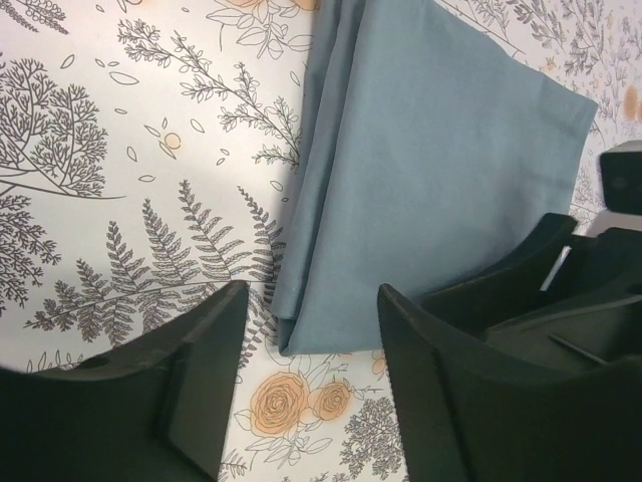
camera-to-spot at (273, 423) minus camera-to-spot at (41, 33)? Tell me briefly.
82 mm more distance.

Am I right that the spot at (440, 381) is closer to the camera than the spot at (483, 130), or not? Write 1 for yes and 0 for no.
1

The spot at (178, 61) and the spot at (446, 173): how much farther off is the second one? Tell me briefly.
74 mm, approximately.

Distance of the spot at (394, 449) from the lens? Tell me briefly.
299 mm or so.

How far apart are the spot at (394, 449) and the spot at (440, 381) in real space, point to point? Tell me briefly.
That's roughly 262 mm.

How far apart, point to point, are the spot at (178, 61) and the spot at (273, 423)? Tell me briefly.
My estimate is 202 mm.

